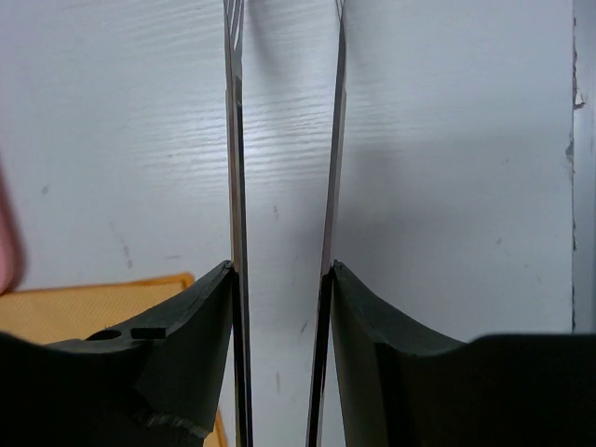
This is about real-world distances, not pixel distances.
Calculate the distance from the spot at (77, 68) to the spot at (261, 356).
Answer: 8.5 inches
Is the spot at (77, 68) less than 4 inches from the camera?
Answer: No
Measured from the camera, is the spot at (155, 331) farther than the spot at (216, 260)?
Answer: No
